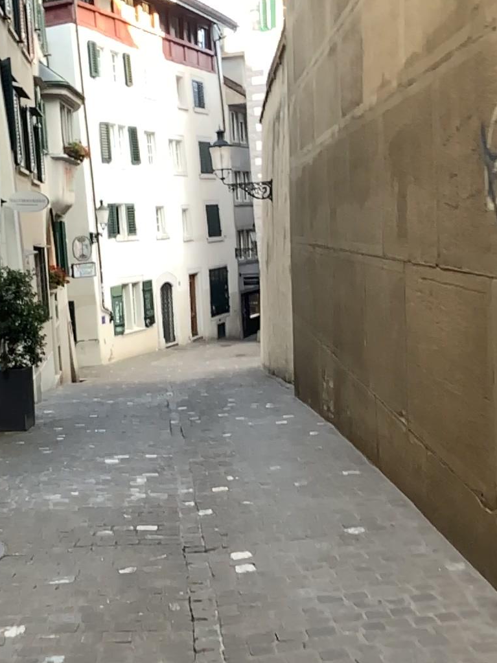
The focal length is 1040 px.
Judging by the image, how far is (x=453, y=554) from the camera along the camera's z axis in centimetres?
457

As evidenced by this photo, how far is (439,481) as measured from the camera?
490 cm

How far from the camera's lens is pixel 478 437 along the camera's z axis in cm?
418

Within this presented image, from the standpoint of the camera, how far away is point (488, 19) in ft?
12.3

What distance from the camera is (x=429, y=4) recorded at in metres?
4.70

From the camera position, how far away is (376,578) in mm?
4275

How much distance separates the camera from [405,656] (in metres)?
3.45

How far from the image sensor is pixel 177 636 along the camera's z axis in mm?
3709

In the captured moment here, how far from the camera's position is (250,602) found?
160 inches
